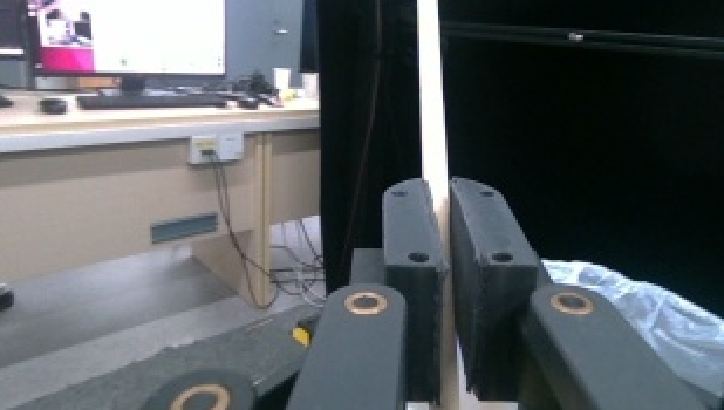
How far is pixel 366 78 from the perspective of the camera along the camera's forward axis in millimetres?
1517

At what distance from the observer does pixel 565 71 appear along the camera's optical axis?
1208 mm

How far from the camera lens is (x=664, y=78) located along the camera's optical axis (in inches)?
40.83

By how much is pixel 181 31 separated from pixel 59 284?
1057 millimetres

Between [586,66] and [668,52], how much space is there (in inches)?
7.39

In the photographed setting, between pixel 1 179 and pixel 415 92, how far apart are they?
113.6 cm

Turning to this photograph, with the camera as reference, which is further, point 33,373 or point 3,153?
point 33,373

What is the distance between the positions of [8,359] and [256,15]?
3790 mm

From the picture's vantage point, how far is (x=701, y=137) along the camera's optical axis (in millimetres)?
1004

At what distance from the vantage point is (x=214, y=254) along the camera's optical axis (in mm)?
2098

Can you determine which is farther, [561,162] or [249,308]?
[249,308]

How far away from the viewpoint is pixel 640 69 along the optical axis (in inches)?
42.21

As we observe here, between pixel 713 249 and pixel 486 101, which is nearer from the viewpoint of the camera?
pixel 713 249

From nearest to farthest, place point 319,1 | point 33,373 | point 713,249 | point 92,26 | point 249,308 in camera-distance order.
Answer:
point 713,249
point 319,1
point 33,373
point 92,26
point 249,308

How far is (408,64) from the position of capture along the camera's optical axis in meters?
1.560

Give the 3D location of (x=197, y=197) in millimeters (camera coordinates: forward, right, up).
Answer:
(1634, -515, 23)

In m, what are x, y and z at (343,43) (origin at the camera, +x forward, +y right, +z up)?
(1.471, -0.053, 0.470)

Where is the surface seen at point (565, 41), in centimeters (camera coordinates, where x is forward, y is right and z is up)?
(116.4, 48.1, 38.7)

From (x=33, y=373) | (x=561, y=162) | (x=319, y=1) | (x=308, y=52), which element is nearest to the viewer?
(x=561, y=162)

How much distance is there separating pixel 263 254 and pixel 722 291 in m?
1.389

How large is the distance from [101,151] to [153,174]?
15.7cm

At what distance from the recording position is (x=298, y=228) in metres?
2.142

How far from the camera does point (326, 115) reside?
5.034 feet
